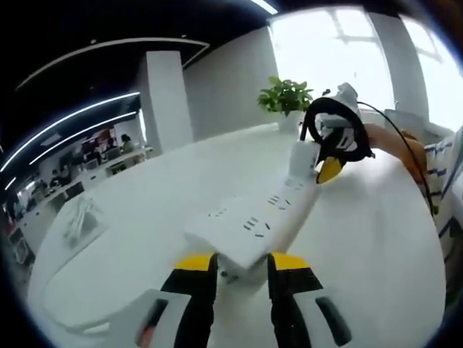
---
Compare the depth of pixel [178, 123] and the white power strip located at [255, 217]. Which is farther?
pixel [178, 123]
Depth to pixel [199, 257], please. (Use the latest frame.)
9.4 cm
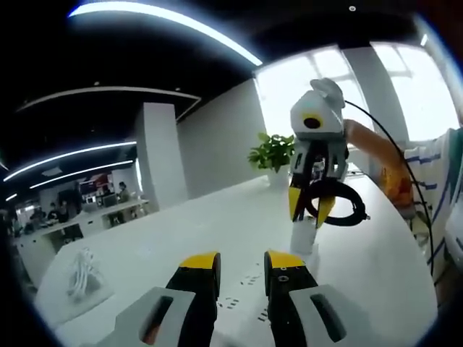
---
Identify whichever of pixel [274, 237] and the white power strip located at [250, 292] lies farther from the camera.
pixel [274, 237]
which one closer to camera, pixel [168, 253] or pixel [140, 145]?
pixel [168, 253]
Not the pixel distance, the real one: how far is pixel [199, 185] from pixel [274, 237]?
332.1 cm
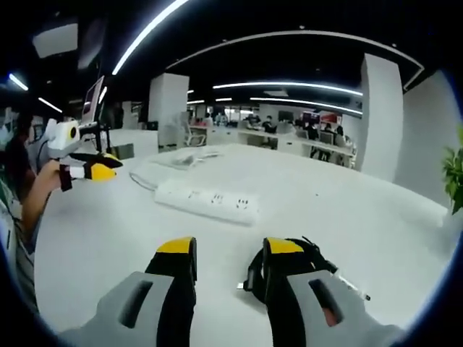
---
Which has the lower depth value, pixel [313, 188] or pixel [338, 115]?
pixel [313, 188]
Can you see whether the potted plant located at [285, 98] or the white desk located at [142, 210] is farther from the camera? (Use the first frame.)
the potted plant
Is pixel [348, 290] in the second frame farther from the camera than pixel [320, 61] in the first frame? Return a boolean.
false
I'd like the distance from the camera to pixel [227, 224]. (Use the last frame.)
24.5 cm
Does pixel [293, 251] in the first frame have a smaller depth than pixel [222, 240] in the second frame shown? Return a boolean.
true
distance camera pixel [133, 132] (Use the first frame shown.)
437.0 cm
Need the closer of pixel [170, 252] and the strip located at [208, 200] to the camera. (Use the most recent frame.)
pixel [170, 252]
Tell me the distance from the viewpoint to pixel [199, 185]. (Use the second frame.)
348.4 cm
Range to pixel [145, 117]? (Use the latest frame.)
442.7 cm
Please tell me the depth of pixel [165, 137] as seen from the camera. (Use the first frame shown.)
241.8 cm
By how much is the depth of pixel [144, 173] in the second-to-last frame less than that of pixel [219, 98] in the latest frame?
286.8 cm
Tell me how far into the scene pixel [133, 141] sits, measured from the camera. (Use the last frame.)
176.1 cm
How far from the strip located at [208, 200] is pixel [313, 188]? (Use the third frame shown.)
31.7 cm
